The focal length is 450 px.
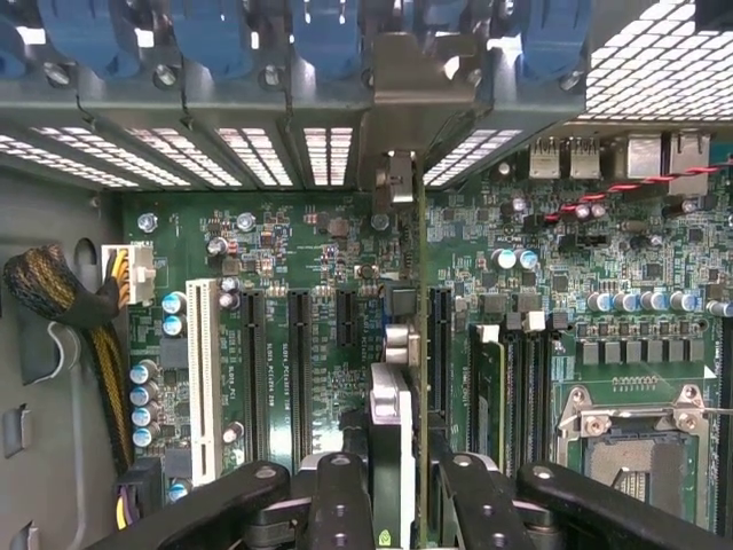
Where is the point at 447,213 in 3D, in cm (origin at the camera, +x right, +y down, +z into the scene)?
(3.7, -3.0, 20.3)

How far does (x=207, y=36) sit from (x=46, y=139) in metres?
0.06

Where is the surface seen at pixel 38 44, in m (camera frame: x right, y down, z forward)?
(-0.061, -0.044, 0.083)

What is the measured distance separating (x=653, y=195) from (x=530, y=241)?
2.03 inches

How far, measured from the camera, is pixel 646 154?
7.00 inches

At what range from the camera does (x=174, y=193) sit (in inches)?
7.63

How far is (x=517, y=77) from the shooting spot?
91 mm

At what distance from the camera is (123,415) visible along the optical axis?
189mm

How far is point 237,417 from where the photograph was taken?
0.652 feet

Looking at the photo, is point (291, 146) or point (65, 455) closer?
point (291, 146)

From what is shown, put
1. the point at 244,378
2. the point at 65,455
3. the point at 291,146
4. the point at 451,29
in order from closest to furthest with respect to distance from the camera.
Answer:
1. the point at 451,29
2. the point at 291,146
3. the point at 65,455
4. the point at 244,378

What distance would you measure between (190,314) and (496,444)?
0.449 feet

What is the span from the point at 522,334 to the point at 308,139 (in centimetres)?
13.1

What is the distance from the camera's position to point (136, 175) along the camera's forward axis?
0.517ft

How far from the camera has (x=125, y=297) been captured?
0.551 ft

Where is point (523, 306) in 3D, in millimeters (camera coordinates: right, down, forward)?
(72, 12, 204)

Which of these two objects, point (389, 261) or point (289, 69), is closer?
point (289, 69)

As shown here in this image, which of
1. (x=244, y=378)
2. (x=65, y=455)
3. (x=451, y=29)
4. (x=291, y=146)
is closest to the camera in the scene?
(x=451, y=29)

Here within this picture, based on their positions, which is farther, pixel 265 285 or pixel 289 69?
pixel 265 285

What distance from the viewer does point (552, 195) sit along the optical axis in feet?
0.67

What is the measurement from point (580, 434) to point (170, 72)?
21.6 centimetres

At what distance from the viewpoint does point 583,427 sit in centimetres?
20.8

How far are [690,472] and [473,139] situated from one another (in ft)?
0.68
